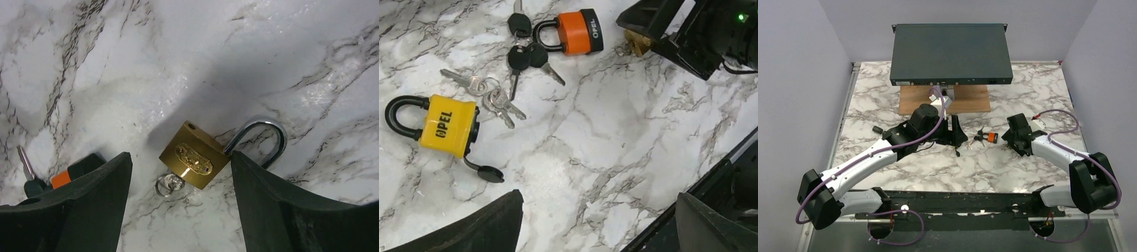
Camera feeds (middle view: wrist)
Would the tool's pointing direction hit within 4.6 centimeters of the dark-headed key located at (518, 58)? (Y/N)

N.

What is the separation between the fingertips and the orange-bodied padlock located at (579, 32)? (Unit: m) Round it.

0.24 meters.

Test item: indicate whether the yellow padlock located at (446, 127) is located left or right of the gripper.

Left.

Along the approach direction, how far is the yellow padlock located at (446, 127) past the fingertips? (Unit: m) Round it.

0.11 meters.

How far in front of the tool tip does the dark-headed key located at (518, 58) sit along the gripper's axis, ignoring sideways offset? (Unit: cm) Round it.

20 centimeters.

